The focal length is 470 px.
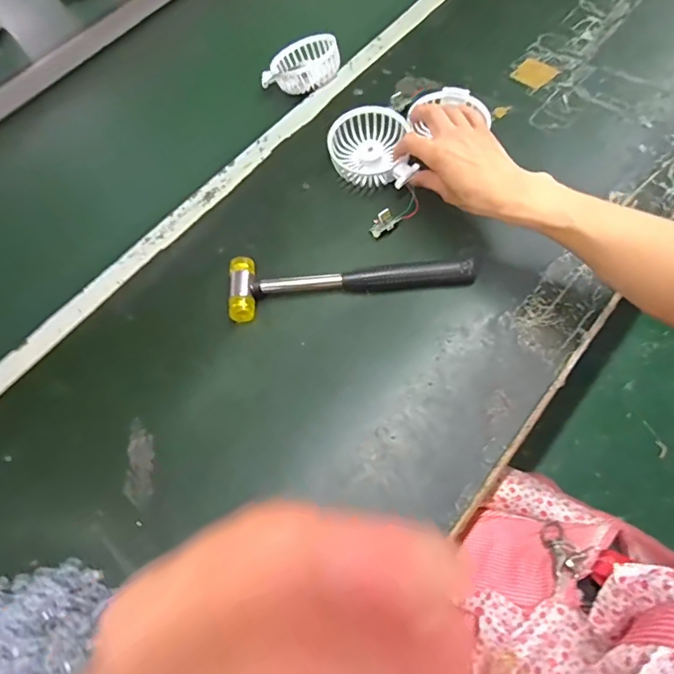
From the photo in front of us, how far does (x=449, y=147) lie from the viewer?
428mm

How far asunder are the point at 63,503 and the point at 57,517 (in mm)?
11

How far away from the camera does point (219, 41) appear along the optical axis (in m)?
1.127

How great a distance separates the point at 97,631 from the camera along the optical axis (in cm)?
36.0

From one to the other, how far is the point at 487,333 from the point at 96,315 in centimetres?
38.4

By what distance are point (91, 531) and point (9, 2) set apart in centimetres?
98.2

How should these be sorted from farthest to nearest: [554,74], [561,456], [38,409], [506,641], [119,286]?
[561,456], [554,74], [119,286], [38,409], [506,641]

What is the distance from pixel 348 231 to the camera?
500 millimetres

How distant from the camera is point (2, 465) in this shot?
1.381ft

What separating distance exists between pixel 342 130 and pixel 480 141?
166mm

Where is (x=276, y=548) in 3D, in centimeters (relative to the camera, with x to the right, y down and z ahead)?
(-4.8, 17.3, 38.0)

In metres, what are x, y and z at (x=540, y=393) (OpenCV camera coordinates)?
(0.183, 0.051, 0.411)

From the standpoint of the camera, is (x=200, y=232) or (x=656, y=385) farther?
(x=656, y=385)

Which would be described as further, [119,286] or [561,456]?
[561,456]

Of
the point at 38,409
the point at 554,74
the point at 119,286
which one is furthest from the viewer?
the point at 554,74

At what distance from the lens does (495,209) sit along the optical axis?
1.351ft

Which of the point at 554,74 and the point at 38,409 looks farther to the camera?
the point at 554,74

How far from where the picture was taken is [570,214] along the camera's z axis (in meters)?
0.379

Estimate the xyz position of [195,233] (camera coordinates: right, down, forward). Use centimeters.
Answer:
(-15.1, -11.1, 51.4)

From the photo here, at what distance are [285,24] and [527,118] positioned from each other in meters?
0.822

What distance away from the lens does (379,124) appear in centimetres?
52.8

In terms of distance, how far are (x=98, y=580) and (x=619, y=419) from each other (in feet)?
3.480

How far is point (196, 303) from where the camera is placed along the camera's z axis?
0.476 meters
